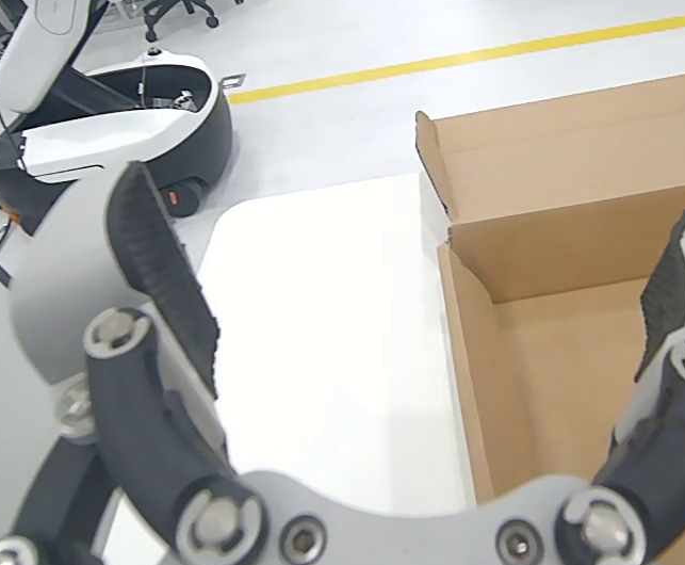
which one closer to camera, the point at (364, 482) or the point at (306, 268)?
The point at (364, 482)
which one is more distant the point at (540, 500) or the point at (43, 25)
The point at (43, 25)
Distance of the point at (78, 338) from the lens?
8.8 centimeters
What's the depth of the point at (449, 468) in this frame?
31.1 centimeters
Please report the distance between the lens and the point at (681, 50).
153.9 centimeters
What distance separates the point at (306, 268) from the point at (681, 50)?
181.9 centimeters
